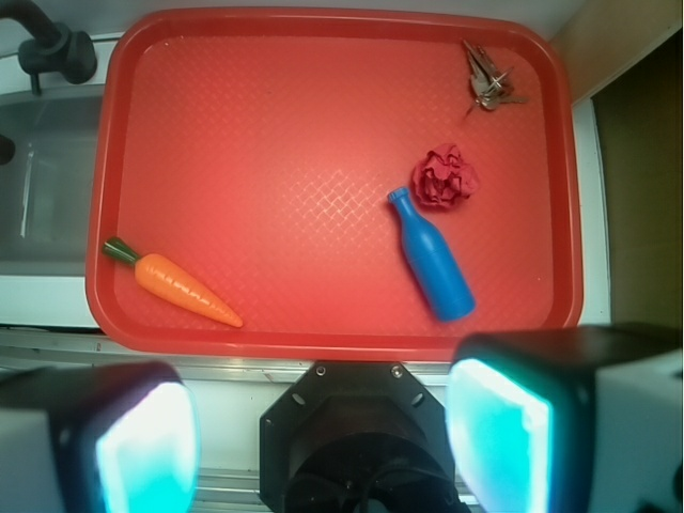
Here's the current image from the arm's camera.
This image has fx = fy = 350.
Prompt: Checking: how far is pixel (389, 246) from my camera right now? Tell me briefly.
Response: It's about 30.3 cm away.

Prompt: Range to the blue bottle? Tell me briefly.
Response: Its depth is about 27.9 cm.

Prompt: Find the keys. Give the pixel, then the depth in centimetres.
Response: (488, 78), 31.1 cm

Prompt: I want to know how far pixel (30, 146) is from the camera. Tell me briefly.
Response: 31.2 cm, roughly.

